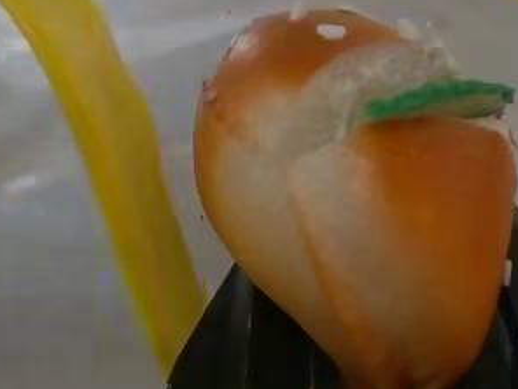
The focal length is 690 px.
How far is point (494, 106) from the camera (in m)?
0.069
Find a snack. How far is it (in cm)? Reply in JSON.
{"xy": [356, 174], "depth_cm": 5.9}
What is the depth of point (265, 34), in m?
0.074
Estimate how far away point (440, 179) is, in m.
0.061
